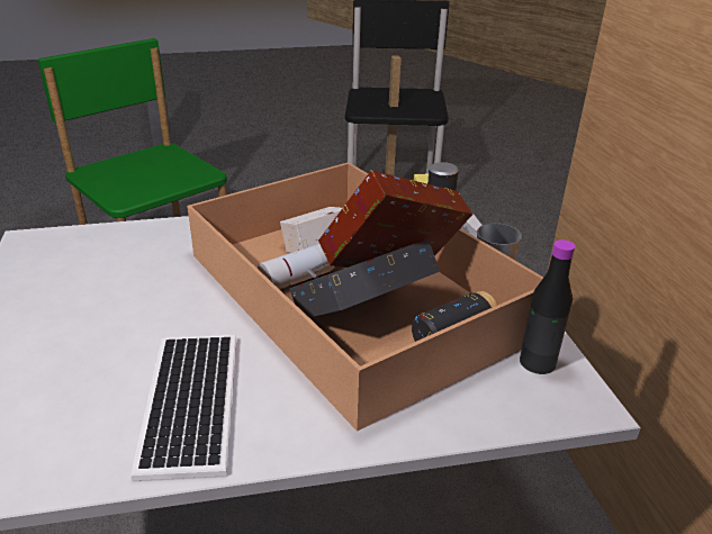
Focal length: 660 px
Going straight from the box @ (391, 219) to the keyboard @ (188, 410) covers 441 millimeters.
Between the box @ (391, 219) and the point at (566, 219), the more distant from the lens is the point at (566, 219).
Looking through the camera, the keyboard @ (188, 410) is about 985 millimeters away.
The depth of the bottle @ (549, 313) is 1041 millimeters.
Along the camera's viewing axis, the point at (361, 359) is 1121 millimeters out.
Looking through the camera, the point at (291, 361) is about 1114 millimeters away.
